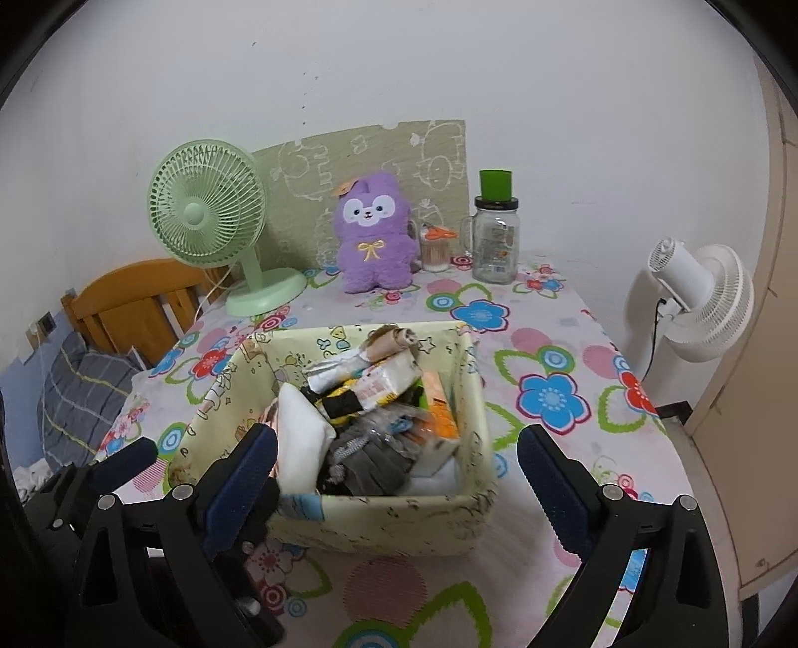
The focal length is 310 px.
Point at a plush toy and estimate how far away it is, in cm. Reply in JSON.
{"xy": [378, 252], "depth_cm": 48.2}
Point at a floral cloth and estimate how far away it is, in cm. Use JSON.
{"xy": [549, 368], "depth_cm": 31.7}
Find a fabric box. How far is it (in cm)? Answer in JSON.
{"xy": [375, 525], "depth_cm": 13.1}
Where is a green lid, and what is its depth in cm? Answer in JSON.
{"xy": [494, 183], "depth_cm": 40.4}
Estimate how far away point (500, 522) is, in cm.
19.3
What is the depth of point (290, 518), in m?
0.136
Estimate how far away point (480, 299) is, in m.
0.456
